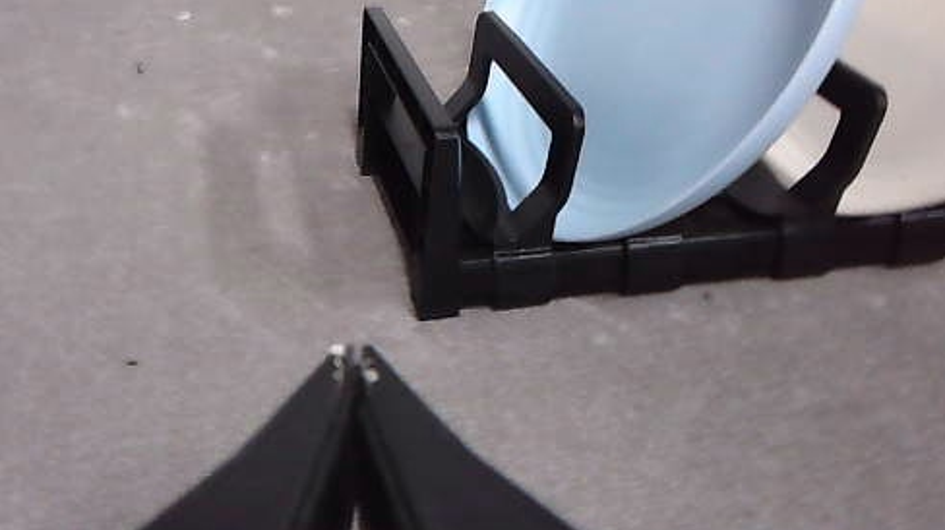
Q1. distance camera the plate at (905, 37)
I need it in inches.
A1. Approximately 14.5 inches

Q2. distance left right from fingers to the plate at (905, 37)? I need it in inches.
A2. 9.1 inches right

